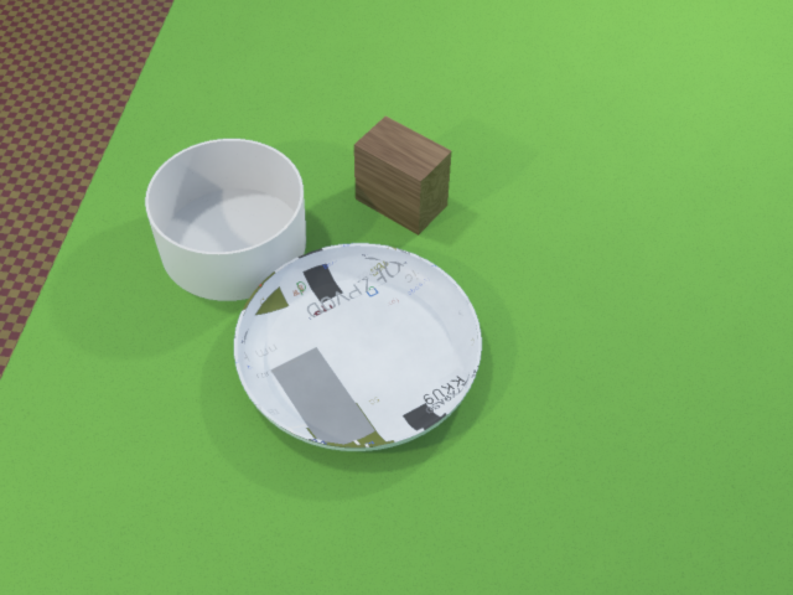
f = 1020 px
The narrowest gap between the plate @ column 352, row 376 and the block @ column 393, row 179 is 4.2 cm.
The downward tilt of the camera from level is 53 degrees.
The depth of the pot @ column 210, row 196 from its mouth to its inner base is 6.1 cm.
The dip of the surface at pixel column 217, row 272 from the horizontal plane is 89 degrees.
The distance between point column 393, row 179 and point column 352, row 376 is 18.3 cm.
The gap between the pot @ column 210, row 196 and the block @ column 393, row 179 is 5.5 cm.
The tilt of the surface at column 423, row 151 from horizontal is 0 degrees.
